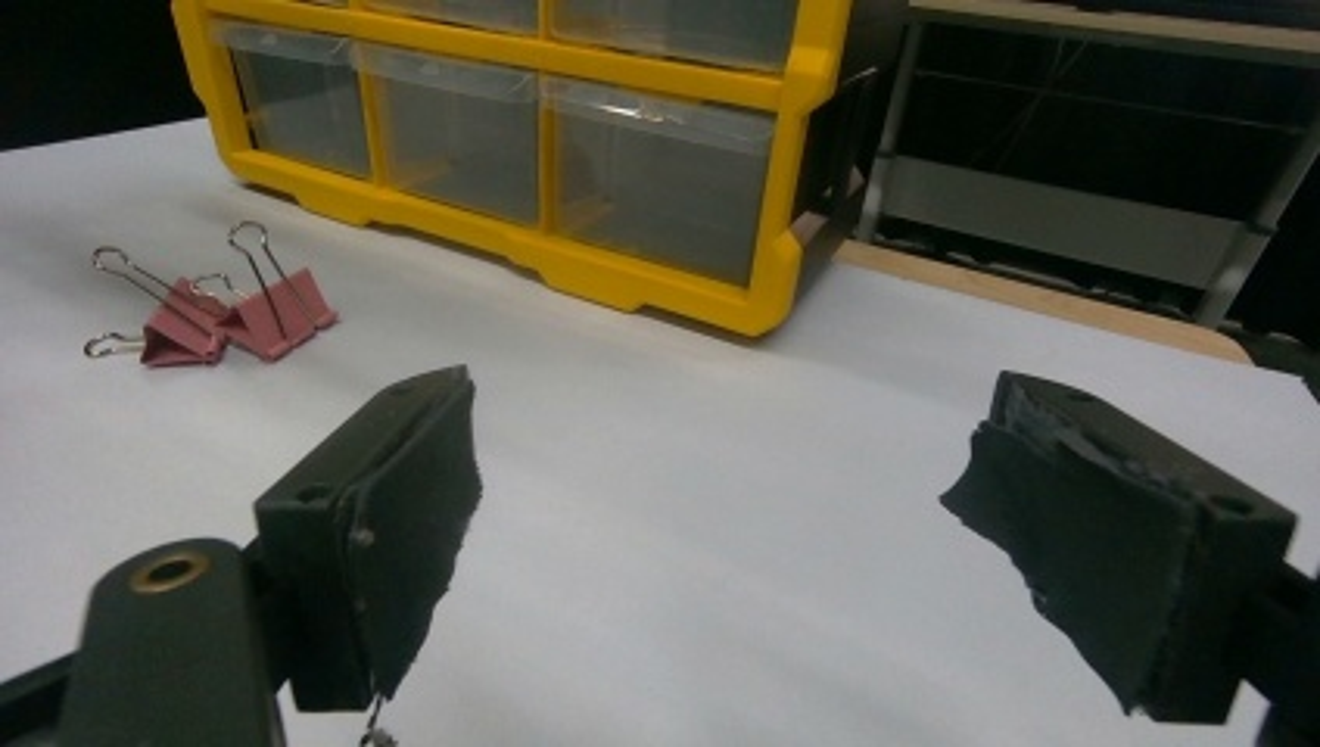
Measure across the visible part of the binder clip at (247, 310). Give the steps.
Real span ~ 3.5 cm
Edge pixels: (226, 332), (285, 272)
Span in pixels = sqrt((285 - 226)**2 + (332 - 272)**2) = 84 px
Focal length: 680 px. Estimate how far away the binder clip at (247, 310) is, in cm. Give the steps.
Distance = focal length * real span / span in pixels = 680 * 3.5 / 84 = 28.3 cm
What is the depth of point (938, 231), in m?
1.678
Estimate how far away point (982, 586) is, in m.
0.213
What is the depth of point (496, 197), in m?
0.370
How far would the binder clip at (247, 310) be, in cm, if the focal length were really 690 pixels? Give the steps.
Distance = focal length * real span / span in pixels = 690 * 3.5 / 84 = 28.8 cm
